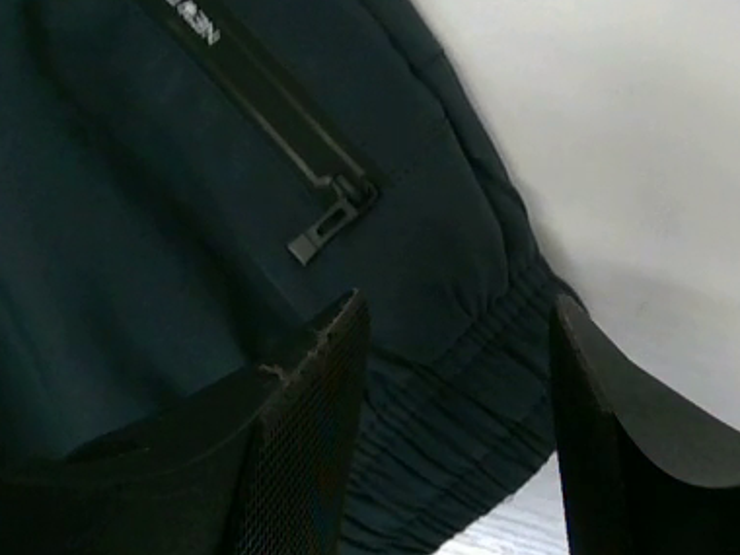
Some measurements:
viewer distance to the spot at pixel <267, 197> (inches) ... 7.6
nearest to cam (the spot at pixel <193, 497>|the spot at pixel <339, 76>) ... spot at pixel <193, 497>
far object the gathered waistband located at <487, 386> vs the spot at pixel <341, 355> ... gathered waistband located at <487, 386>
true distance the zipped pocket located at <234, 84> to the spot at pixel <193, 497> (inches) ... 5.5
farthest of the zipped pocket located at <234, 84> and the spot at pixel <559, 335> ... zipped pocket located at <234, 84>
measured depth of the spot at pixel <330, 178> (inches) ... 7.5
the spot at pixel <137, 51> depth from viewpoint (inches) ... 7.6
